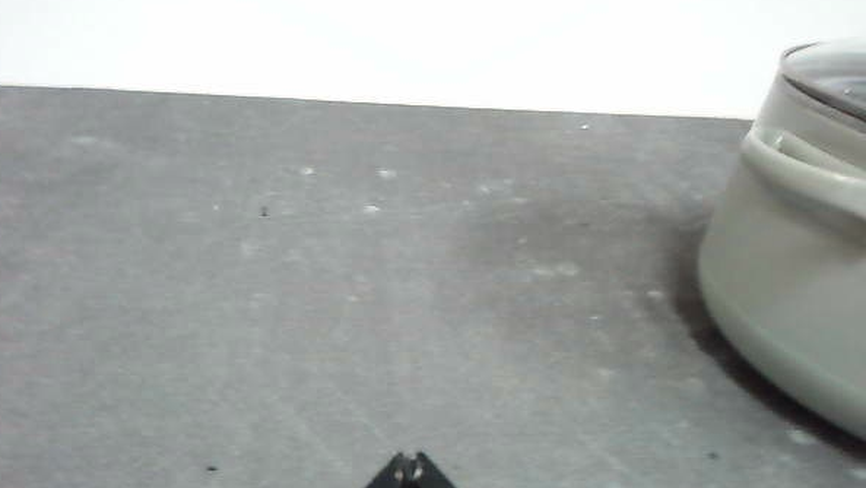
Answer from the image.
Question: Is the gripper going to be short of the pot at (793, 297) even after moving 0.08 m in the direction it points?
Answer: Yes.

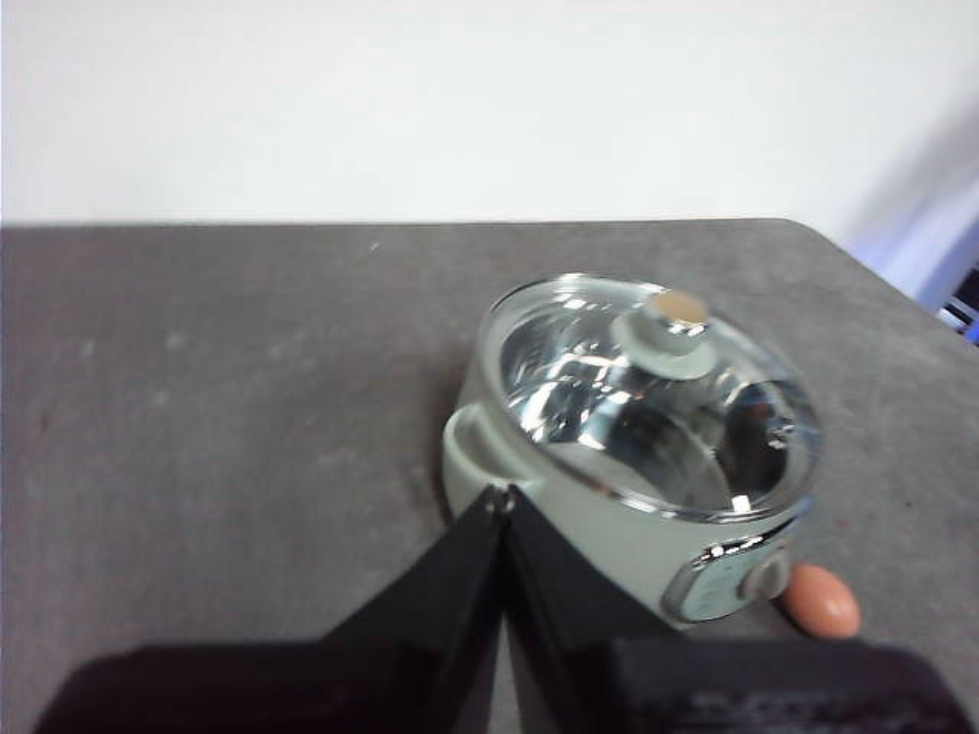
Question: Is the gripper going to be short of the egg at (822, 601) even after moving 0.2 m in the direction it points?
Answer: Yes.

